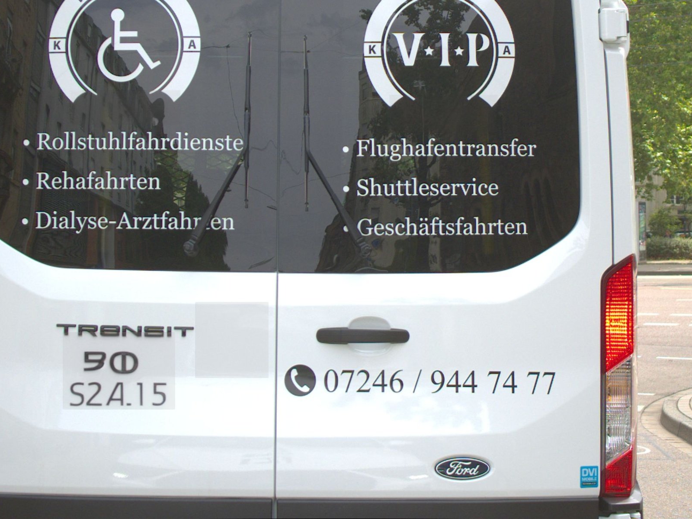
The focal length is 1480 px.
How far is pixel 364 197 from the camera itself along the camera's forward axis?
3805 millimetres

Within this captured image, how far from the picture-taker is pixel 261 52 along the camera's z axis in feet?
12.5

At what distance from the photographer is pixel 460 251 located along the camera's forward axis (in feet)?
12.5

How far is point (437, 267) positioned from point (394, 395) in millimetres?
342

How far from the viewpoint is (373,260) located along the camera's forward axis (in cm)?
378

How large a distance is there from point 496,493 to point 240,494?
647mm

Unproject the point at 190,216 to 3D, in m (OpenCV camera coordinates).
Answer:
(-0.40, -0.11, 3.81)

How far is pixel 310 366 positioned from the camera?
3787mm

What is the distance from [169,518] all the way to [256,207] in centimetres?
81

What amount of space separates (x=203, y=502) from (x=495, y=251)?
0.97 metres

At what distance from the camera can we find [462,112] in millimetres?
3940

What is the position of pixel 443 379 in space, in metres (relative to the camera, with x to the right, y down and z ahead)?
(0.25, 0.30, 3.76)

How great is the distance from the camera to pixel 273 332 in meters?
3.77

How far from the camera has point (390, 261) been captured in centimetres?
378

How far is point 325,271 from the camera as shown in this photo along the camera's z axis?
3804mm

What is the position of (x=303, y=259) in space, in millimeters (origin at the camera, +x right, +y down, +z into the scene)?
(-109, 1, 3787)

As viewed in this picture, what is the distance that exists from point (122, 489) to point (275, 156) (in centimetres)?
91

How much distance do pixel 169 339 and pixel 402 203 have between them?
683 millimetres
